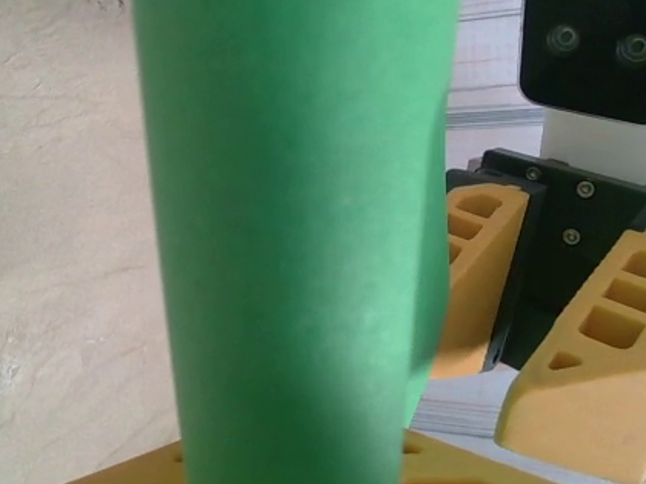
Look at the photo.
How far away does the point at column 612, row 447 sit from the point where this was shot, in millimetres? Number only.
123
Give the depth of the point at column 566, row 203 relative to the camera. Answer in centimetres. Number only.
18.1
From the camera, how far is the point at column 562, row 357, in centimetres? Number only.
12.3
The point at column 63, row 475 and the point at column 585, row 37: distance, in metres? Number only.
0.273
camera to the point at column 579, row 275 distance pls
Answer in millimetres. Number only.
183
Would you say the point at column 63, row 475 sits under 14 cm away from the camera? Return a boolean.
False
